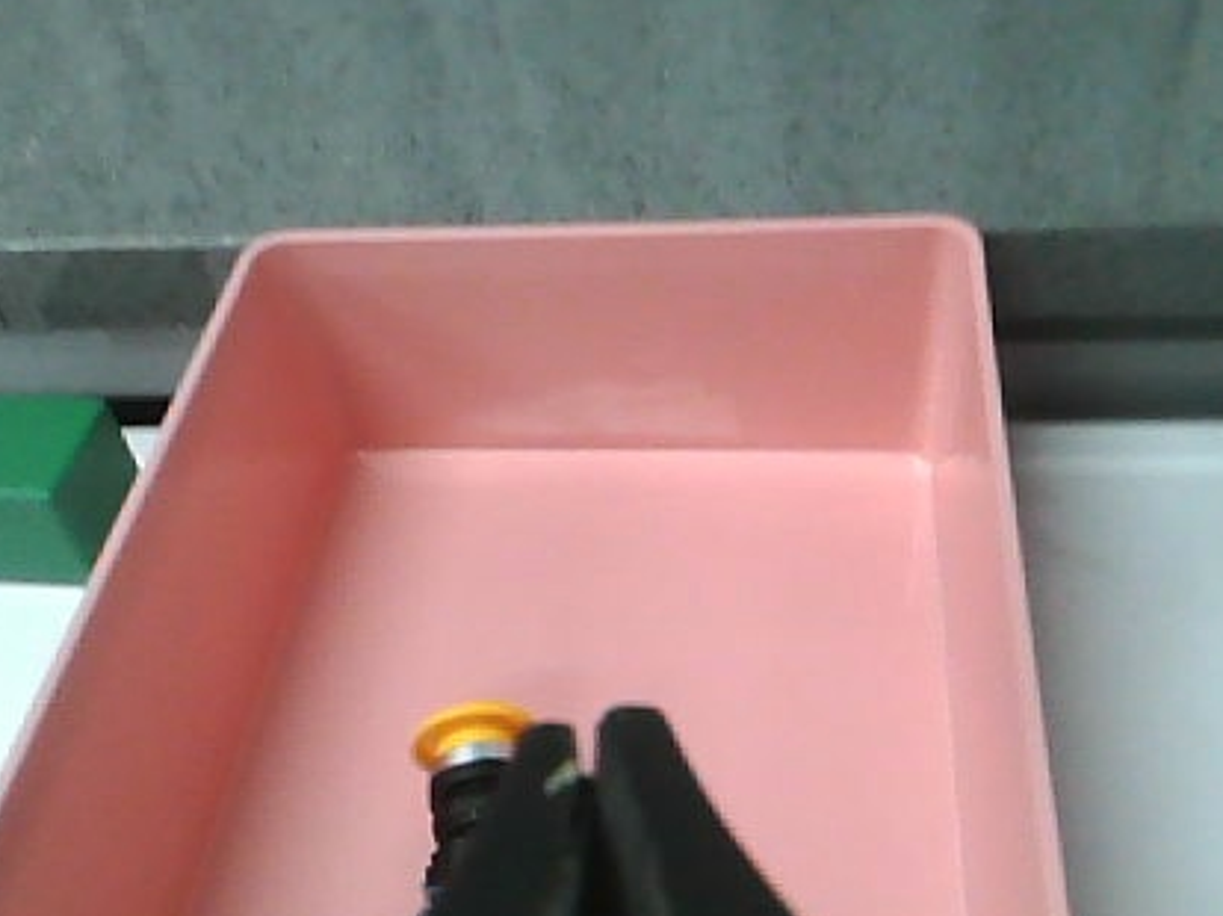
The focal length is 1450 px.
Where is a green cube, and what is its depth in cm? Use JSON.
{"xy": [25, 491], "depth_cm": 48.9}
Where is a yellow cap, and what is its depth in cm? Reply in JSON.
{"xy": [480, 722], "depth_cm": 41.6}
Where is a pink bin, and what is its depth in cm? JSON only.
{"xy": [571, 471], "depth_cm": 53.0}
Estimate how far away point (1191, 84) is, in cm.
51.0
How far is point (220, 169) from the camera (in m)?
0.531
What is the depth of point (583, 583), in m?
0.492
